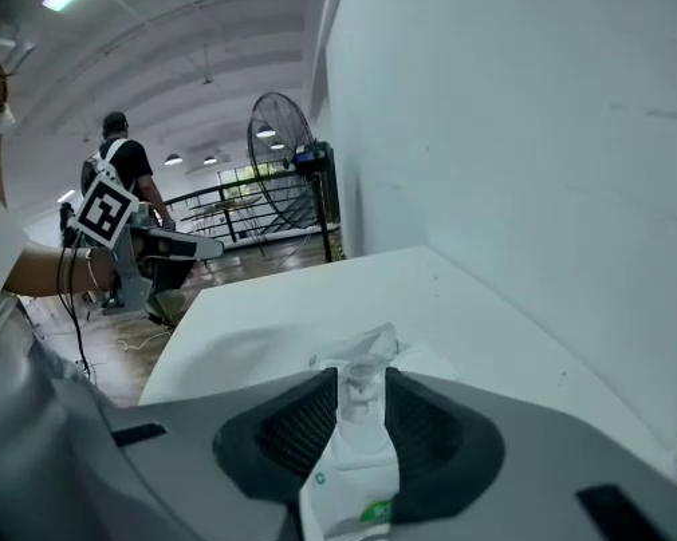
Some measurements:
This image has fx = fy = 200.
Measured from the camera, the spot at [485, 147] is 25.4 cm away.
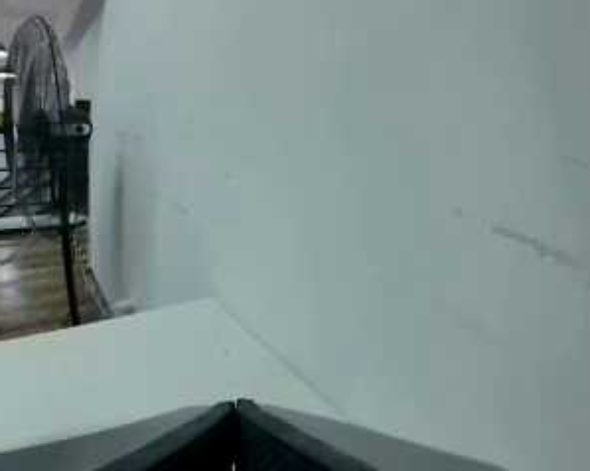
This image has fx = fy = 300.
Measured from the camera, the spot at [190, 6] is 60.8 cm away.
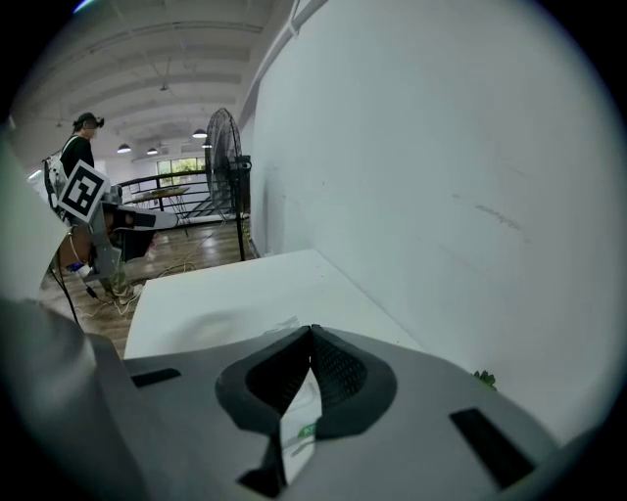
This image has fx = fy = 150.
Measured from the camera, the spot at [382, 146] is 27.9 cm away.
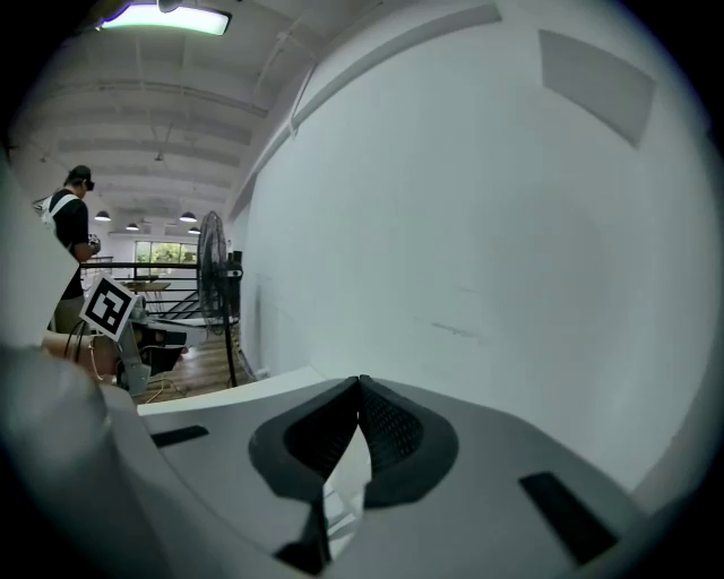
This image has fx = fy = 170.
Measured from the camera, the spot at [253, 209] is 138.9 cm away.
